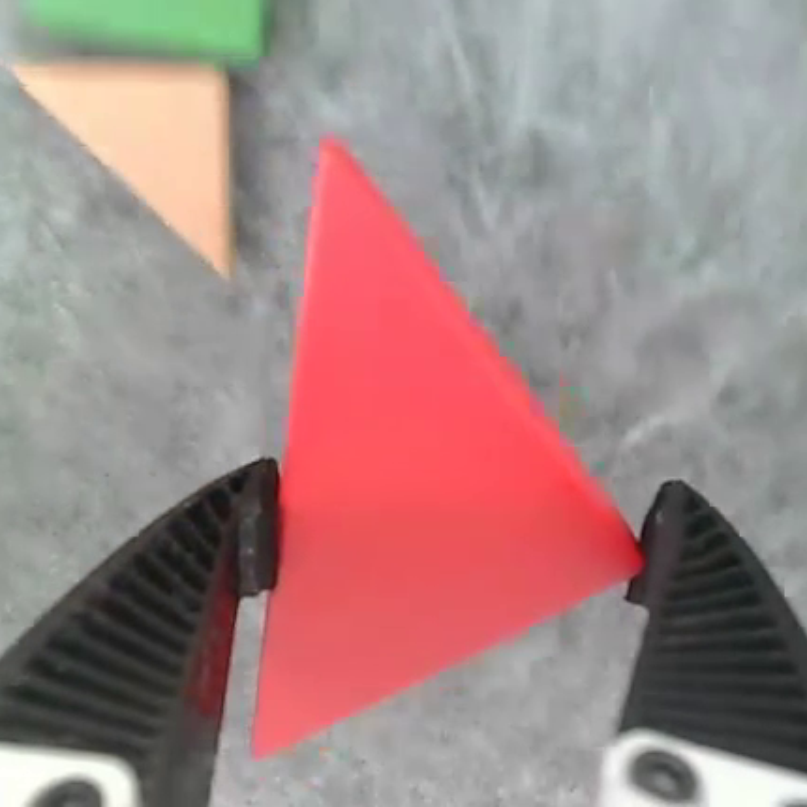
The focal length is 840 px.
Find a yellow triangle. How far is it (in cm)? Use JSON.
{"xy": [151, 121], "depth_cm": 13.6}
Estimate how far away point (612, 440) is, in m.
0.17
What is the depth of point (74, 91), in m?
0.13
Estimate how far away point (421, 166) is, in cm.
14.8
